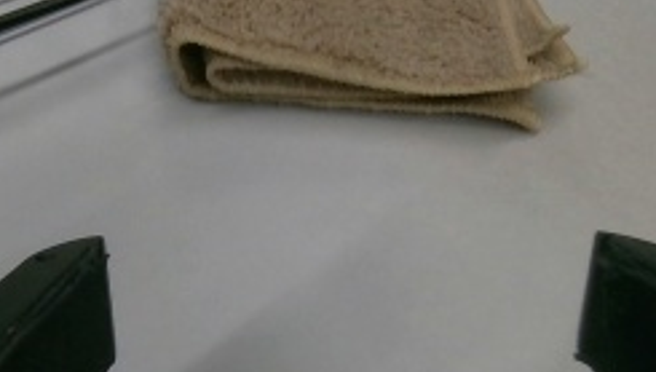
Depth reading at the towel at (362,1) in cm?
19.9 centimetres.
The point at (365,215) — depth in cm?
16.8 centimetres.
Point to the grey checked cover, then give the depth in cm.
Not in this picture.
